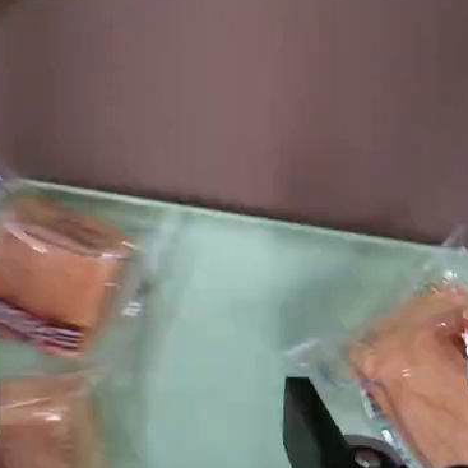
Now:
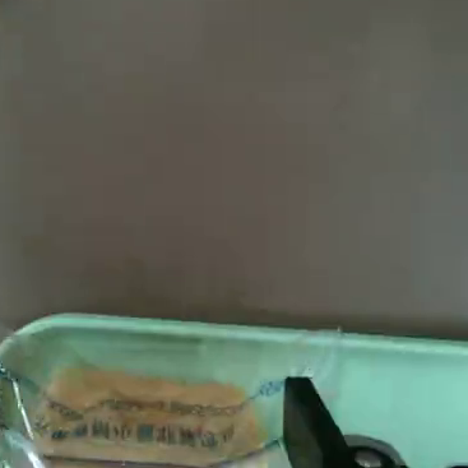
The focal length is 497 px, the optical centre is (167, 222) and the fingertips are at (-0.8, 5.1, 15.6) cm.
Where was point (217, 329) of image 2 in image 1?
[109, 194]
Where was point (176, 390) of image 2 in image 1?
[79, 217]
